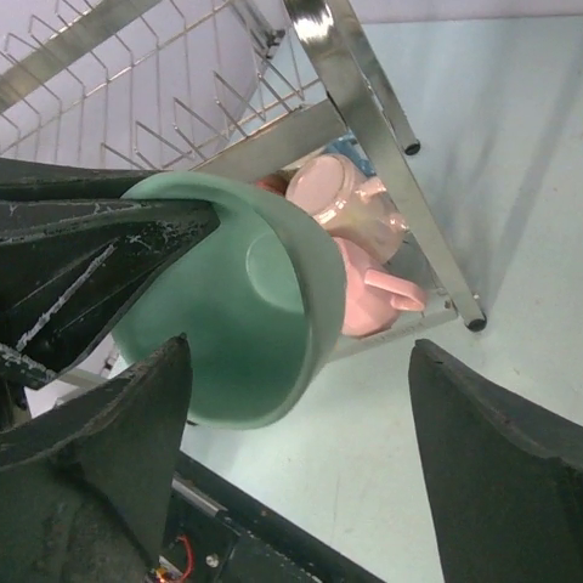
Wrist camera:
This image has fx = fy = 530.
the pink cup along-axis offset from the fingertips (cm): 23.9
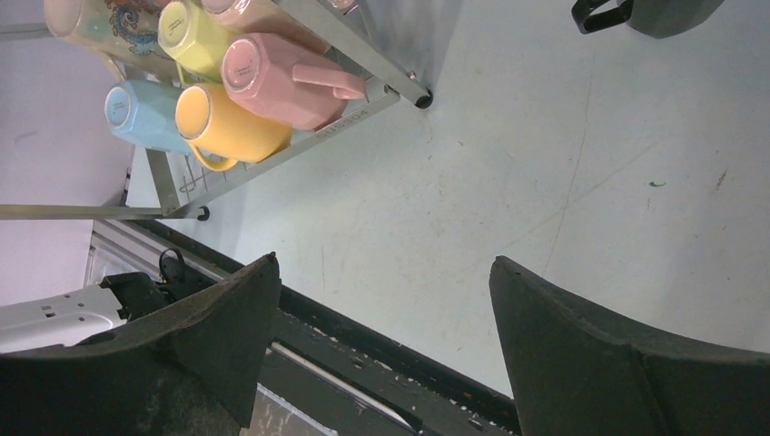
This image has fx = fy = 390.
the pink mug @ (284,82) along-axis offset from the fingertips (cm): 23.4
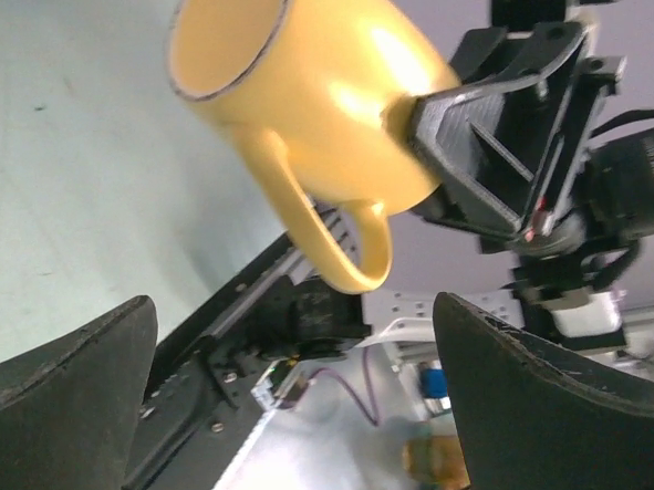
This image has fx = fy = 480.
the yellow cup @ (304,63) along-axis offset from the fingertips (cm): 4.2
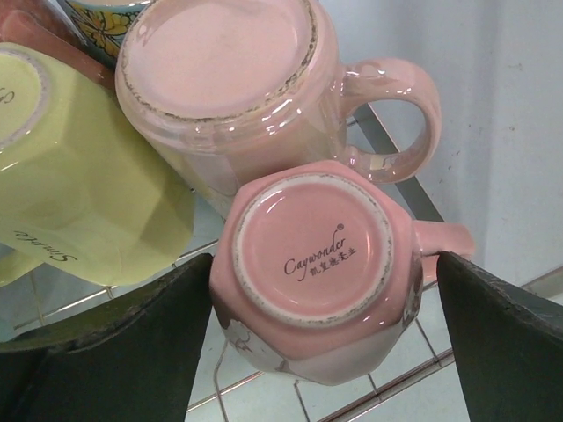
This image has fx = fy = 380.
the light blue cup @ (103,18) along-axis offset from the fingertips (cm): 8.2
